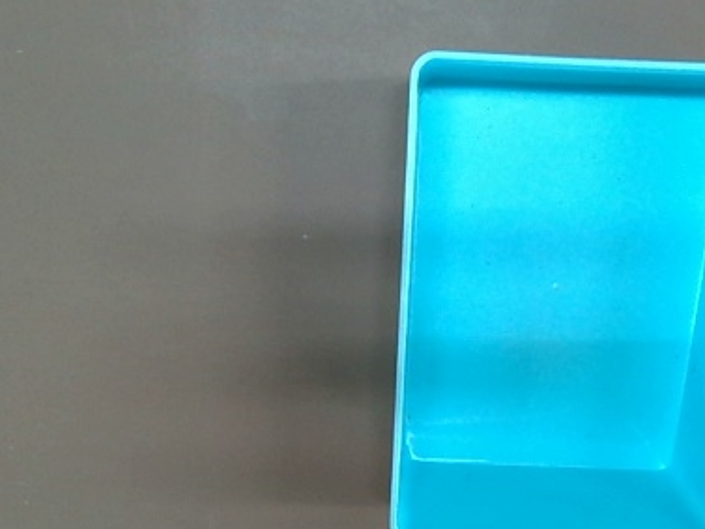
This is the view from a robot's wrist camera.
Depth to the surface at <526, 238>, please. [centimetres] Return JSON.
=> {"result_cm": 53.6}
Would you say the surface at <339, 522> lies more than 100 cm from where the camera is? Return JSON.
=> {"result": false}
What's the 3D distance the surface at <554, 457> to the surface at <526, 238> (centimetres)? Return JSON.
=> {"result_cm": 18.3}
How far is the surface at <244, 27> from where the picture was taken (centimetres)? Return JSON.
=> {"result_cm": 51.3}
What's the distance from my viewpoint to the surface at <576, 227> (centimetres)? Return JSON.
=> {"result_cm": 53.2}
